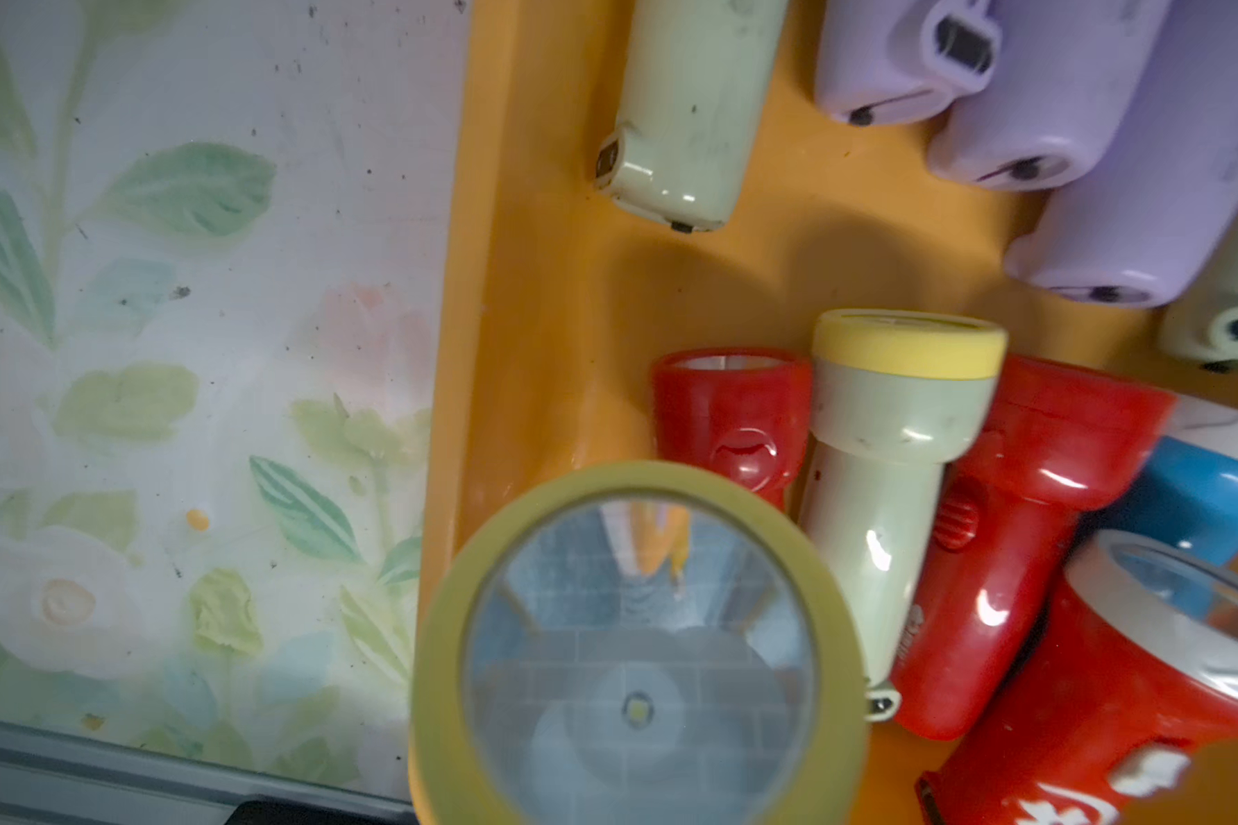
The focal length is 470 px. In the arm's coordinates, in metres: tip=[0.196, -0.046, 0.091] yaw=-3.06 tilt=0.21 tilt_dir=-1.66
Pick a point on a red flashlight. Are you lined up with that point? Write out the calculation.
Red flashlight: at (1071, 433)
Spot straight below the gripper: (630, 524)
Offset right in the image: about 0.114 m
Offset up in the image: about 0.042 m
Image right, in the arm's axes = (cos(yaw), sin(yaw)) = (cos(-3.06), sin(-3.06)) = (-0.997, -0.082)
Image up, in the arm's axes = (-sin(yaw), cos(yaw)) = (0.082, -0.997)
Move = offset right * image right + offset up * image up = 0.114 * (-0.997, -0.082) + 0.042 * (0.082, -0.997) = (-0.110, -0.051) m
Target = tip + move = (0.196, -0.046) + (-0.110, -0.051) = (0.086, -0.097) m
Distance to move = sqrt((-0.110)^2 + (-0.051)^2) = 0.121 m
Lined up (within 0.02 m)? 0.121 >= 0.02, so no
